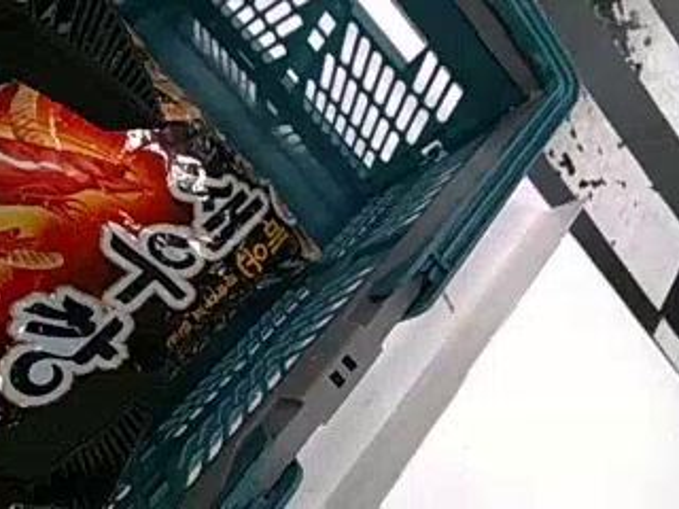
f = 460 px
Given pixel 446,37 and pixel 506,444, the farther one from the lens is pixel 506,444.
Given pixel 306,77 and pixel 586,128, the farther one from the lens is pixel 586,128.
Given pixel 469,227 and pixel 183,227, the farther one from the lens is pixel 183,227.
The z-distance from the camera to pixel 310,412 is 5.0 inches.
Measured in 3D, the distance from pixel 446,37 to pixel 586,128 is 68.1 inches.
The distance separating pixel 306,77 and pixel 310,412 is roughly 8.1 inches.
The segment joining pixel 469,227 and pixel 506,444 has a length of 9.7 inches.
